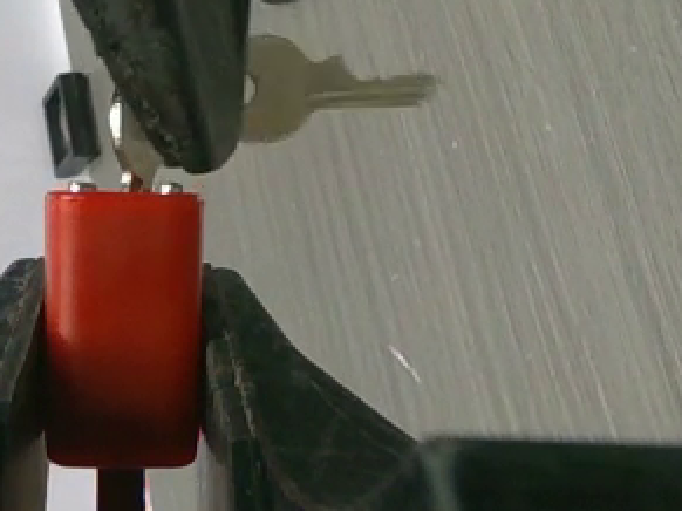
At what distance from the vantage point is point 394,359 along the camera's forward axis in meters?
0.523

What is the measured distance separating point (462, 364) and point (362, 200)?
98 millimetres

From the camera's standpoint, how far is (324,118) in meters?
0.544

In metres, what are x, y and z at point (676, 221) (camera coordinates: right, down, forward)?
(0.116, -0.013, 0.390)

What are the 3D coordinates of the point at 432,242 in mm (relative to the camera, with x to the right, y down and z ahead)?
(40, -7, 491)

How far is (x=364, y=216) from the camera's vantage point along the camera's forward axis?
0.528 m

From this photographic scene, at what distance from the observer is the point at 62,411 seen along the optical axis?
10.9 cm

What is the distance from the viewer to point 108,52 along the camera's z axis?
0.317 ft

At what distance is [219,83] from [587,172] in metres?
0.326

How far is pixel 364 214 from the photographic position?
528 millimetres

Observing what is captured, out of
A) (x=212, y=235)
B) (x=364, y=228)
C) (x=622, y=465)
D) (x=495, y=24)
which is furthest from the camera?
(x=212, y=235)

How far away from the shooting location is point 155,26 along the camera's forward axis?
0.093 metres

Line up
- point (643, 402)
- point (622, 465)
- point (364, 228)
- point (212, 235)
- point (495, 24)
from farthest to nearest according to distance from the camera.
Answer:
point (212, 235) → point (364, 228) → point (495, 24) → point (643, 402) → point (622, 465)

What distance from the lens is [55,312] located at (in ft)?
0.356

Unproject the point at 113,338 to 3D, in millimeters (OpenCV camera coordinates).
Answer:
(-25, 9, 108)

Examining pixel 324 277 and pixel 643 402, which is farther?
pixel 324 277

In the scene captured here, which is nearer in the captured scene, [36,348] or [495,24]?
[36,348]

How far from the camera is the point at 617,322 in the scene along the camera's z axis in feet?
1.368

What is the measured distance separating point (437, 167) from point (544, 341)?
0.092 metres

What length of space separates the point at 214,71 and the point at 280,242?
0.485 m

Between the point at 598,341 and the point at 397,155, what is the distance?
13.2 centimetres

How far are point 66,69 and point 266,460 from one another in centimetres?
80.7

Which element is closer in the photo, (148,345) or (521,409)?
(148,345)
